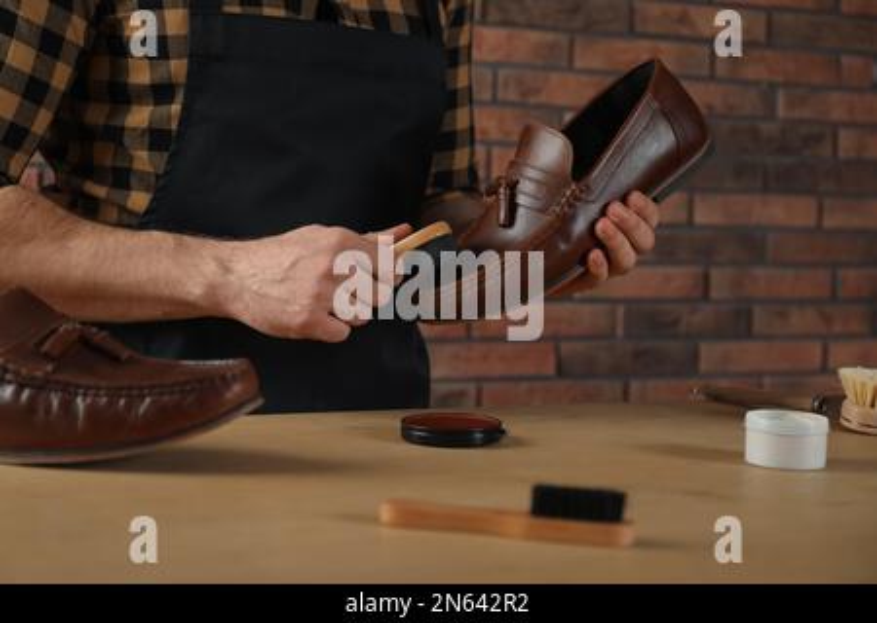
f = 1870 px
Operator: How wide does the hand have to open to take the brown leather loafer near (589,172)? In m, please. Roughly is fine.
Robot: I'd say 0.1m.
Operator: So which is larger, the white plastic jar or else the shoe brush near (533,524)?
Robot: The shoe brush is the larger one.
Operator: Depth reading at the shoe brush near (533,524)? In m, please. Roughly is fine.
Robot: Estimated at 1.2m.
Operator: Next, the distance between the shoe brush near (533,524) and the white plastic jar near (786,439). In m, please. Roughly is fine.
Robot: It's about 0.3m.
